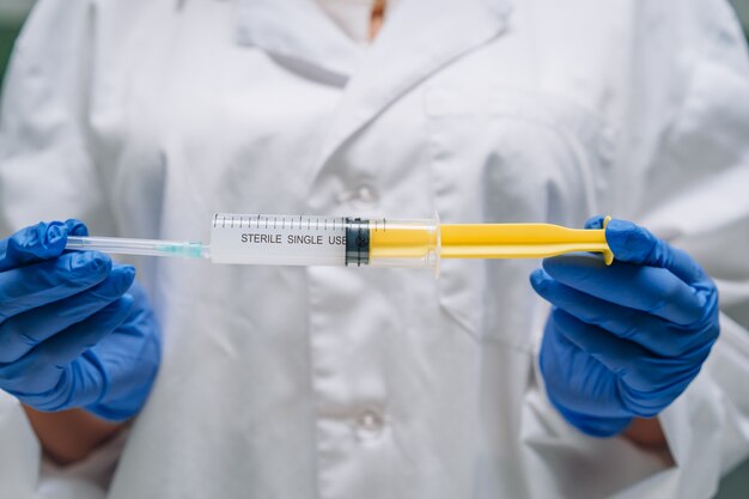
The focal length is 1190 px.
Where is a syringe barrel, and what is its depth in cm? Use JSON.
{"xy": [323, 239], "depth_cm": 48.9}
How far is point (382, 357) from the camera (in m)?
0.558
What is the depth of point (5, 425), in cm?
54.6
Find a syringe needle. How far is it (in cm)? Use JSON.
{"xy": [136, 247], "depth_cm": 48.2}
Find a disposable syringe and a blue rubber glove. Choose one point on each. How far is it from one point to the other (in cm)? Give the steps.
Disposable syringe: at (358, 242), depth ≈ 48.3 cm
Blue rubber glove: at (623, 329), depth ≈ 50.4 cm
Offset in the image plane ≈ 11.8 cm
Depth offset = 50.4 - 48.3 = 2.1 cm
Straight-line distance = sqrt(offset in the image plane^2 + depth offset^2) = sqrt(11.8^2 + 2.1^2) = 12.0 cm
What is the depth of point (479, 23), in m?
0.576
